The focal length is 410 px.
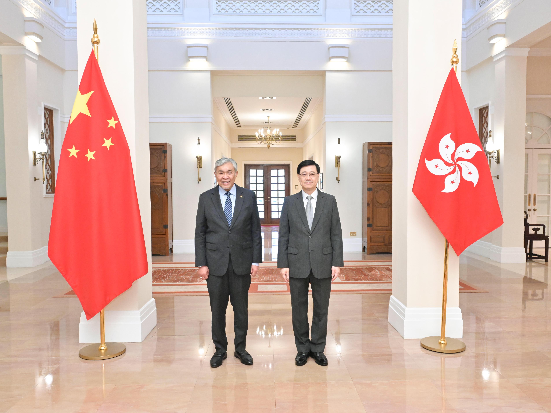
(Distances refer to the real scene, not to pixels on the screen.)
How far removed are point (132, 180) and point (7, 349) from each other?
1.98m

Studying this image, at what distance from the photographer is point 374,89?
9802mm

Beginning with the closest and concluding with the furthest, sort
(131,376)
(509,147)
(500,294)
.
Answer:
1. (131,376)
2. (500,294)
3. (509,147)

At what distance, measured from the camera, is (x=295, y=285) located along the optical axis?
11.4 ft

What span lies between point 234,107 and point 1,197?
690 cm

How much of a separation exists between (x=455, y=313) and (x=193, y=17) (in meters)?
8.41

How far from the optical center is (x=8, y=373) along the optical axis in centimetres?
332

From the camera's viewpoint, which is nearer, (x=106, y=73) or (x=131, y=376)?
(x=131, y=376)

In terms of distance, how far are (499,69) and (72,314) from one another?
852 centimetres

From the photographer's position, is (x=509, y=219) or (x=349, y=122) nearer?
(x=509, y=219)

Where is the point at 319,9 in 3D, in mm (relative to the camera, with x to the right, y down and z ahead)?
(1016, -4578, 9607)

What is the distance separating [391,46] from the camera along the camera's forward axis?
9.67m

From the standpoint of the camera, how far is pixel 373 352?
376cm

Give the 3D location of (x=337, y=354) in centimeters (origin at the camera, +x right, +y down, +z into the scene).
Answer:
(55, 133, 371)

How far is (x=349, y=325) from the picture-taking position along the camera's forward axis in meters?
4.51

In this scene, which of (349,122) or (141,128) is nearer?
(141,128)

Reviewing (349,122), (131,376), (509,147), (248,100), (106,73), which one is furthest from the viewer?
(248,100)

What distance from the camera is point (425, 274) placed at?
4.13 m

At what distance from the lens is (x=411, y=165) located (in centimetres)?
409

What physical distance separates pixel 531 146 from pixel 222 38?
24.6ft

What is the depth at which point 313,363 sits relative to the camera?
353 cm

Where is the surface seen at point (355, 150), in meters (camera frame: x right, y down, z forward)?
(1.90, -1.32, 9.86)

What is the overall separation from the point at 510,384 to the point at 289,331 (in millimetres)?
2007
